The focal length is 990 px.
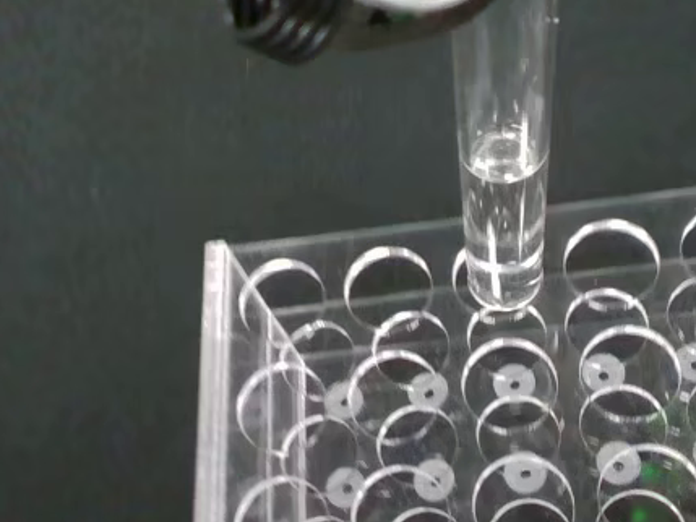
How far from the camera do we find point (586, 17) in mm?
328

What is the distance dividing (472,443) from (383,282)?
0.056m

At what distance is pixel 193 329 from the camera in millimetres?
304

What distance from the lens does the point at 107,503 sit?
0.933ft

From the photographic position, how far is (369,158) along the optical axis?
1.050 feet

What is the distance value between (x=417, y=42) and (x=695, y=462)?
0.165 metres

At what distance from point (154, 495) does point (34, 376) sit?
5.7 cm

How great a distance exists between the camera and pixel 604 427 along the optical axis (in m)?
0.262

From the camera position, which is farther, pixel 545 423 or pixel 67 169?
pixel 67 169

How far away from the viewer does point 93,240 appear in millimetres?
326

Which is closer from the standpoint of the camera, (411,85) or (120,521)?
(120,521)

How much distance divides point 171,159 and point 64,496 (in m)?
0.115

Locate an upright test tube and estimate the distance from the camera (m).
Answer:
[505, 185], 0.173 m

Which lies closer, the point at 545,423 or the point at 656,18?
the point at 545,423

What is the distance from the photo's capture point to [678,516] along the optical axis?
0.249m

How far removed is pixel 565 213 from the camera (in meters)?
0.219

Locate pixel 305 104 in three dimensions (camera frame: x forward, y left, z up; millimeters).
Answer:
(335, 14, 53)

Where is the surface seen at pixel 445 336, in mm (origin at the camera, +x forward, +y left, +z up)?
(280, -28, -21)
